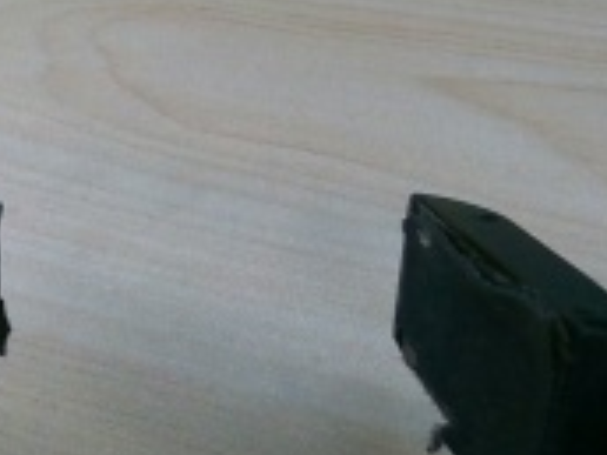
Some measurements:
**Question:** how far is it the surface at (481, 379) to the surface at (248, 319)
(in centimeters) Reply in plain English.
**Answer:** The actual distance between the surface at (481, 379) and the surface at (248, 319) is close to 5.9 cm.

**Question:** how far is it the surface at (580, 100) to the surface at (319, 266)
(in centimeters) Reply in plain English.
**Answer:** The actual distance between the surface at (580, 100) and the surface at (319, 266) is close to 6.2 cm.

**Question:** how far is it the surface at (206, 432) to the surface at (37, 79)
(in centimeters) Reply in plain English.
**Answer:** The actual distance between the surface at (206, 432) and the surface at (37, 79) is close to 8.5 cm.

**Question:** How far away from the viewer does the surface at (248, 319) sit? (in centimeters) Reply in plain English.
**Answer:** From the viewpoint of this photo, the surface at (248, 319) is 13.7 cm away.

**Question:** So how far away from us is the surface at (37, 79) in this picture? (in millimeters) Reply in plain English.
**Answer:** From the lens, the surface at (37, 79) is about 159 mm away.

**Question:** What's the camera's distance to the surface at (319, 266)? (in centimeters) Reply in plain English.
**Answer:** From where the picture was taken, the surface at (319, 266) is about 14.3 cm away.

